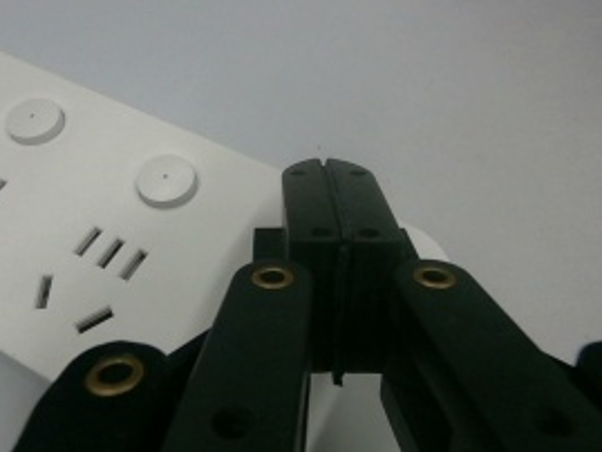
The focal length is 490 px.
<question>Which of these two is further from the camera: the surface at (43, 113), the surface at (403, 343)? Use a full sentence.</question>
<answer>When the surface at (43, 113) and the surface at (403, 343) are compared by camera distance, the farther is the surface at (43, 113).</answer>
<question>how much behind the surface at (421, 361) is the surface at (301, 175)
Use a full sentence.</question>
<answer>The depth offset of the surface at (301, 175) relative to the surface at (421, 361) is 1.4 inches.</answer>
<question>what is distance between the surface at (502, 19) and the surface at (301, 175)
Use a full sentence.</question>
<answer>The straight-line distance between the surface at (502, 19) and the surface at (301, 175) is 6.2 inches.</answer>
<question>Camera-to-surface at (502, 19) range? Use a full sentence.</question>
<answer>The distance from the camera to the surface at (502, 19) comes out to 8.2 inches.</answer>
